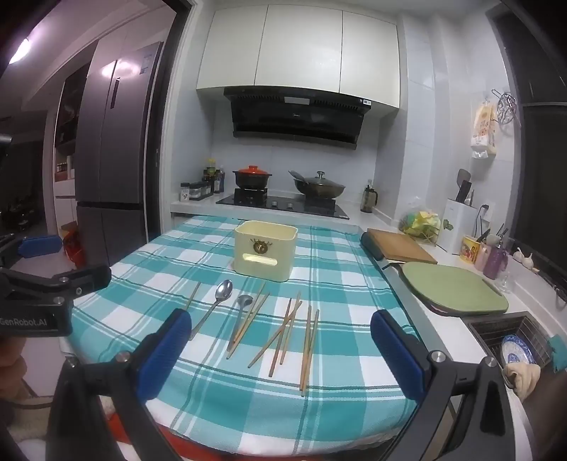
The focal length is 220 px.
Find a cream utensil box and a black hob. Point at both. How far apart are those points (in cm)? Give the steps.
Cream utensil box: pixel (264, 247), depth ≈ 55.8 cm
Black hob: pixel (243, 197), depth ≈ 128.7 cm
Offset in the image plane ≈ 34.6 cm
Depth offset = 128.7 - 55.8 = 72.9 cm
Straight-line distance = √(offset in the image plane² + depth offset²) = √(34.6² + 72.9²) = 80.7 cm
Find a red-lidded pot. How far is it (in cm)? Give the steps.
Location: (252, 178)
Opposite edges: (235, 177), (268, 177)
Size in the image = 268 - 235 = 33 px
Actual size ≈ 20.2 cm
Depth = focal length · actual size / size in the image = 220 · 20.2 / 33 = 134.7 cm
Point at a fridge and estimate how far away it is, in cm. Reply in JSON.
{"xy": [109, 160], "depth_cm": 98.6}
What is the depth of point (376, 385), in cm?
28.0
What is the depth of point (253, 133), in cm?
141.8
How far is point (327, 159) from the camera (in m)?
1.472
